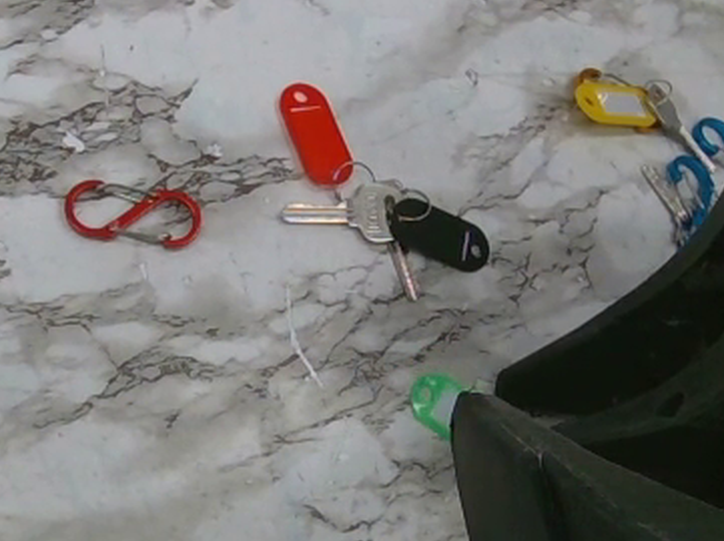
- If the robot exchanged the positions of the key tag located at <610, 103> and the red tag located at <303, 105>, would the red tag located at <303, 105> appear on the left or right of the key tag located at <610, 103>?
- right
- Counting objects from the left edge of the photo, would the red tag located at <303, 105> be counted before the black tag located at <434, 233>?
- yes
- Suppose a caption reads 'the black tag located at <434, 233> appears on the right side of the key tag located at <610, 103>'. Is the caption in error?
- yes
